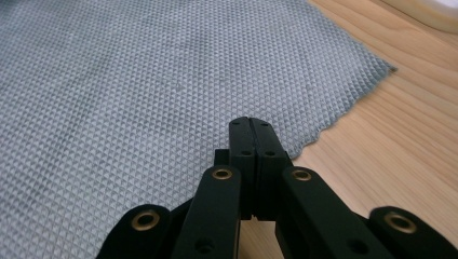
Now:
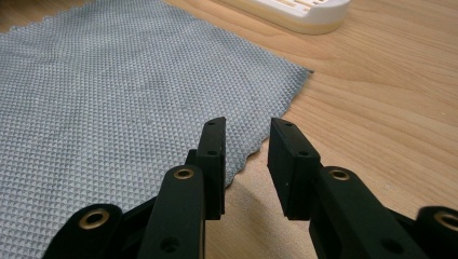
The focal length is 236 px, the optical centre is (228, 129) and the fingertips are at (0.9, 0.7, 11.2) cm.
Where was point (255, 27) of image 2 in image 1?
[373, 14]
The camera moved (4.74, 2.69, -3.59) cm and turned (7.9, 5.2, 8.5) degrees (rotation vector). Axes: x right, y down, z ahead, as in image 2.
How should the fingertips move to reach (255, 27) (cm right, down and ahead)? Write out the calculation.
Same point in image 1: (373, 14)
Lens distortion: small
Corrected for the turn = (373, 14) rotated by (-7.9, -5.2, -8.5) degrees = (324, 40)
Parallax in x = 324 − 255 = 69 px
Pixels from centre = 324 − 228 = 96 px
Depth = (focal length × move right − pixels from centre × move ahead) ÷ parallax = (236 × 4.74 − 96 × (-3.59)) ÷ 69 = (1118.64 − (-344.64)) ÷ 69 = 1463.28 ÷ 69 = 21.2 cm
Right of the camera = (x − centre x) × depth ÷ focal length = (255 − 228) × 21.2 ÷ 236 = 2.4 cm
Down from the camera = (y − centre y) × depth ÷ focal length = (27 − 129) × 21.2 ÷ 236 = -9.2 cm
Offset = (right, down, depth) − fingertips = (2.4, -9.2, 21.2) − (0.9, 0.7, 11.2) = (1.5, -9.9, 10.0) cm
Between the fingers? no
